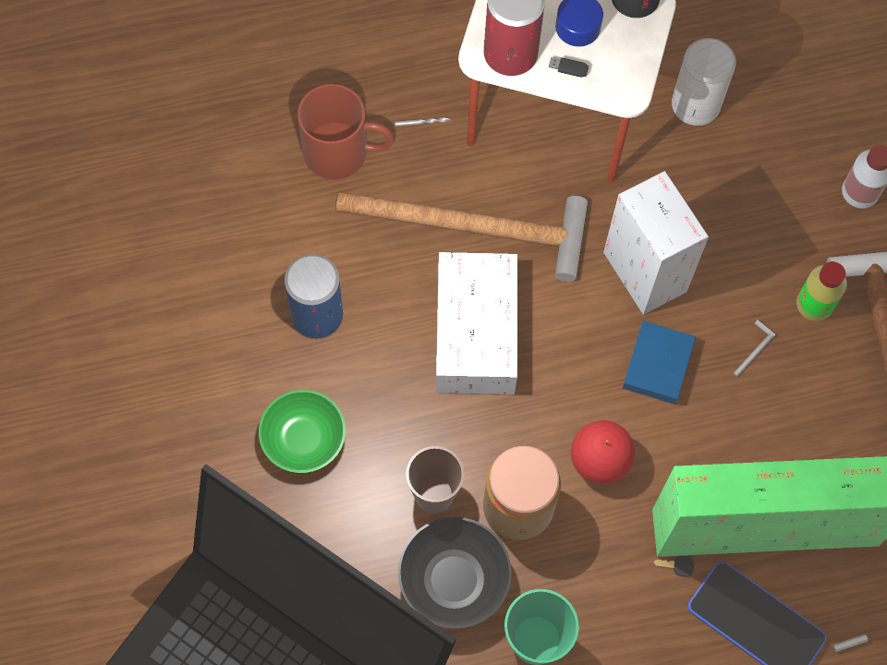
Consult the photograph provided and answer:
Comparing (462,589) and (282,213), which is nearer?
(462,589)

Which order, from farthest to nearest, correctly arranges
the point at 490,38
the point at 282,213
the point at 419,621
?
the point at 282,213 → the point at 490,38 → the point at 419,621

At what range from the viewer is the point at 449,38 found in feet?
7.50

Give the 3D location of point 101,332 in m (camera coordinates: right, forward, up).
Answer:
(-0.432, 2.127, -0.001)

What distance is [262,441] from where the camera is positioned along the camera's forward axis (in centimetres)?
205.0

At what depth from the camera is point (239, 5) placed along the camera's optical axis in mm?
2301

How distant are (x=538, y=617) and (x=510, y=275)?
420mm

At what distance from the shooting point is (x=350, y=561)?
6.650 feet

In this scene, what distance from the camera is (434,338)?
83.91 inches

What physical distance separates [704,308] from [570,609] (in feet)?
1.49

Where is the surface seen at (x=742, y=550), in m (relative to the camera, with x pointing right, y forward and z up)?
(0.360, 2.029, -0.263)

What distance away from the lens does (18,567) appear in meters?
2.02

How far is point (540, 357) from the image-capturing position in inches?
83.63

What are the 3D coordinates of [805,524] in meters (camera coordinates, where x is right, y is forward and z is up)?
(0.412, 1.919, -0.219)

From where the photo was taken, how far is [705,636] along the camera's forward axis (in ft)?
6.57

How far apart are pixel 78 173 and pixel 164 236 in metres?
0.15

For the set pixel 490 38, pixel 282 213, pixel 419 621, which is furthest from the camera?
pixel 282 213

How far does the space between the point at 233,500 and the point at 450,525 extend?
0.957 feet

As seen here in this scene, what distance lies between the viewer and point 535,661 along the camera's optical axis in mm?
1902

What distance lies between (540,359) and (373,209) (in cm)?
29.0

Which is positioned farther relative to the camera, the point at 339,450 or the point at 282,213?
the point at 282,213

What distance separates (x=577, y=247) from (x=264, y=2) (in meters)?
0.56

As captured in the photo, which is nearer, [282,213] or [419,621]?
[419,621]
